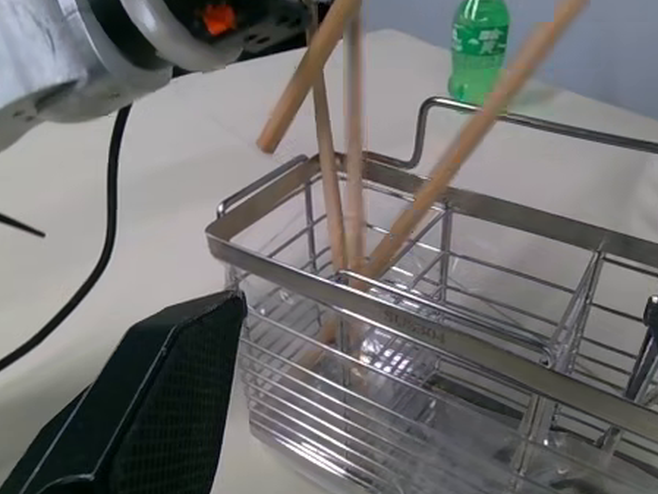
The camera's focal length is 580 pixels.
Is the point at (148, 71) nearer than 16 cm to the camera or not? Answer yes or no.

no

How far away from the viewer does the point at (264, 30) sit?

Somewhere near 22.7 cm.

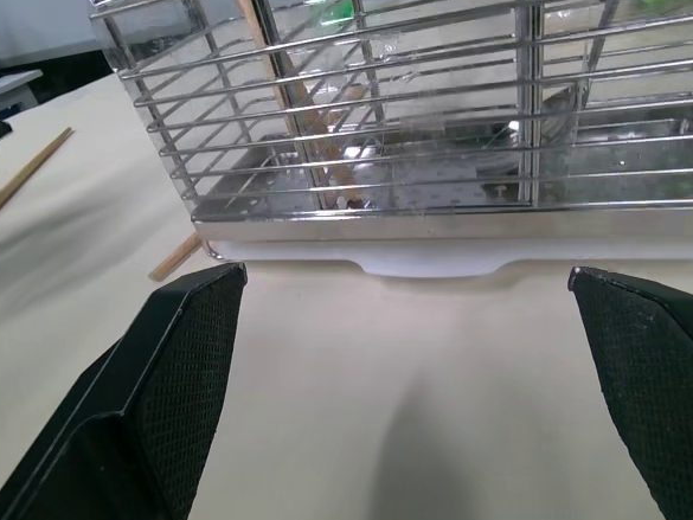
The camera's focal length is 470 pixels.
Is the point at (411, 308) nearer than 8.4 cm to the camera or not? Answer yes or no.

no

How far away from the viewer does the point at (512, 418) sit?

Somewhere near 12.5 cm.

